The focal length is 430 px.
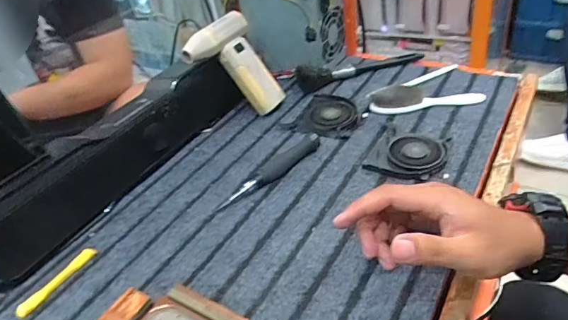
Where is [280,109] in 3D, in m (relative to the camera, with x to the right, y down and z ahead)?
(-0.005, -0.072, 0.609)

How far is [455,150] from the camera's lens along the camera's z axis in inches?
18.95

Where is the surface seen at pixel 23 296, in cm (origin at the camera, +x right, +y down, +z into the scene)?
(-24.2, 12.6, 41.1)

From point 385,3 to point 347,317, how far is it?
3.223 ft

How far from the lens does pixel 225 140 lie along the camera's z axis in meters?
0.57

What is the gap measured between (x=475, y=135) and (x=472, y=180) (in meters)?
0.08

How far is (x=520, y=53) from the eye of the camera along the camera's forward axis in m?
2.15

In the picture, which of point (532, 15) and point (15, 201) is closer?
point (15, 201)

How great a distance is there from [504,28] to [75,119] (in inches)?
71.65

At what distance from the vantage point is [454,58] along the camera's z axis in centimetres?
112.3

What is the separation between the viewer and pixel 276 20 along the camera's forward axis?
0.63 meters

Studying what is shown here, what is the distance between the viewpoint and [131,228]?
1.532 ft

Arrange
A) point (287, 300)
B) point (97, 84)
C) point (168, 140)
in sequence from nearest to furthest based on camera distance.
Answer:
point (287, 300)
point (168, 140)
point (97, 84)

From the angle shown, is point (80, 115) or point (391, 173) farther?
point (80, 115)

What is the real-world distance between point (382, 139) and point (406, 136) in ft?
0.09

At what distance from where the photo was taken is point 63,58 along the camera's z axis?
0.97m

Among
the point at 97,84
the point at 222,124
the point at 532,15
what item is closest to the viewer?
the point at 222,124

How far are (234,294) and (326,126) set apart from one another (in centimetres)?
25.4

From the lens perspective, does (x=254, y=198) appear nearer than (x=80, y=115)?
Yes

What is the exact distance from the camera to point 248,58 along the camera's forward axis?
1.909 feet

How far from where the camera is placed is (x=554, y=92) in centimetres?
174.9

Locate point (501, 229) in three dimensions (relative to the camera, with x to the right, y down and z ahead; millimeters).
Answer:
(166, 52, 323)

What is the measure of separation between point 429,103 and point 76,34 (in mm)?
794
